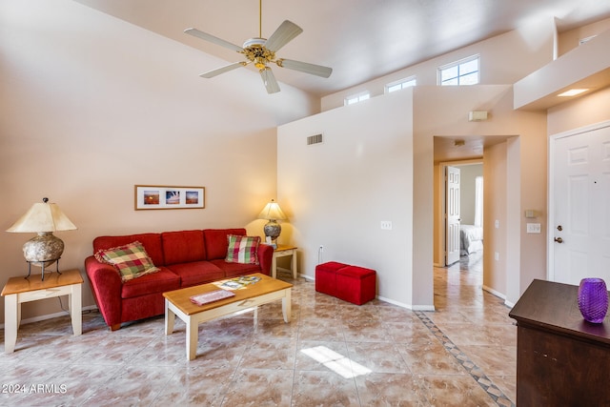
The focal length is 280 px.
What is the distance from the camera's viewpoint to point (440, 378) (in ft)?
7.03

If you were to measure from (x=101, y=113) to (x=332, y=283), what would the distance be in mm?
3791

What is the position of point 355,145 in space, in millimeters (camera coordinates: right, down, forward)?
(763, -870, 4121)

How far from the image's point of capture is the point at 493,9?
11.2 ft

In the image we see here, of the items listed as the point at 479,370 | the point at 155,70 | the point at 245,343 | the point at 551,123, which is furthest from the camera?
the point at 155,70

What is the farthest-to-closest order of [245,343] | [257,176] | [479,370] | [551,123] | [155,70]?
[257,176] → [155,70] → [551,123] → [245,343] → [479,370]

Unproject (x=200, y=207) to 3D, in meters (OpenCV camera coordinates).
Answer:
(-1.69, 0.06, 4.46)

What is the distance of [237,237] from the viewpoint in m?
4.32

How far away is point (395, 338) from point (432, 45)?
4.25 m

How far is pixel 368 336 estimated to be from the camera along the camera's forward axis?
2809 millimetres

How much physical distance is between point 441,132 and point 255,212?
10.9 ft

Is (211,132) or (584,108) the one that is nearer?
(584,108)

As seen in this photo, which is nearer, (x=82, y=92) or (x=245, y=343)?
(x=245, y=343)

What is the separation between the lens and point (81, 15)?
3.34m

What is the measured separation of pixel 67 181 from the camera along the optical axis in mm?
3312

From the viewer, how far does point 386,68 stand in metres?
5.07

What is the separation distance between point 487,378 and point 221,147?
4452 millimetres

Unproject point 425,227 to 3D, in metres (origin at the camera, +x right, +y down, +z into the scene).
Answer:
(1.54, 0.30, 3.51)

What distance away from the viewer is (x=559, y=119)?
10.5 ft

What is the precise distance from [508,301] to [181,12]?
5.61 metres

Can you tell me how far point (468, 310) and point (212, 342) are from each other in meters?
3.07

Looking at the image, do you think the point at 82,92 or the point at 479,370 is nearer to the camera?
the point at 479,370

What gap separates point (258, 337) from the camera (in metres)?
2.80
